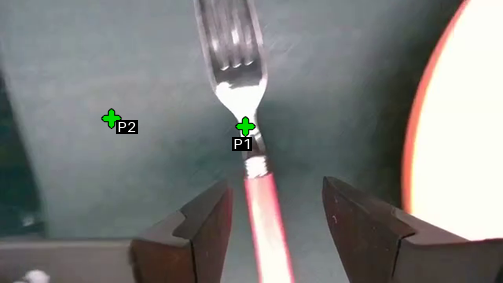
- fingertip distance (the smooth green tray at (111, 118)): 92 mm
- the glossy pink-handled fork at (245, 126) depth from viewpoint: 129 mm
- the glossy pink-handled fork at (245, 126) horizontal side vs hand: left
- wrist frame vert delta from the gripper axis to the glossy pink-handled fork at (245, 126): up 19 mm
